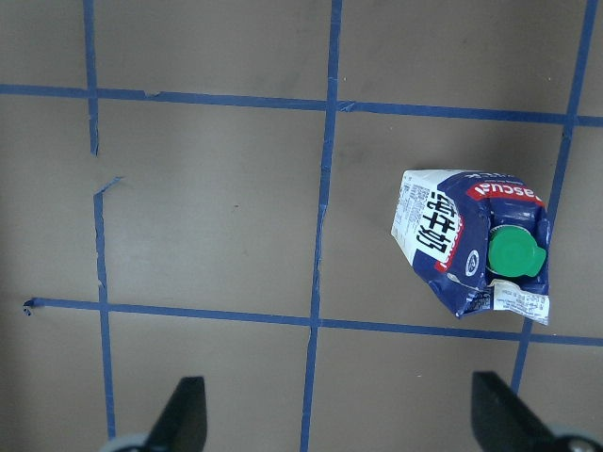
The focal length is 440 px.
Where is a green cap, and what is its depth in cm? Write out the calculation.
Location: (515, 256)
Opposite edges: (489, 248), (545, 255)
Size in pixels = √((545 − 489)² + (255 − 248)²) = 56 px
Physical size ≈ 3.5 cm
Distance from the camera = focal length × physical size / size in pixels = 440 × 3.5 / 56 = 27.5 cm
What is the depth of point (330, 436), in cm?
53.0
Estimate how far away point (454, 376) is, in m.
0.50
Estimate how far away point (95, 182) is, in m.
0.47
